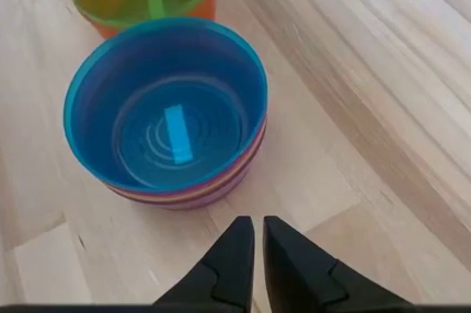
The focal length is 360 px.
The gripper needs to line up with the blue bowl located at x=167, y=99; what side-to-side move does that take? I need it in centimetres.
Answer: Left: 5.4 cm
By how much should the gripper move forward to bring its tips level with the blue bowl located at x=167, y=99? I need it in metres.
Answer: 0.153 m
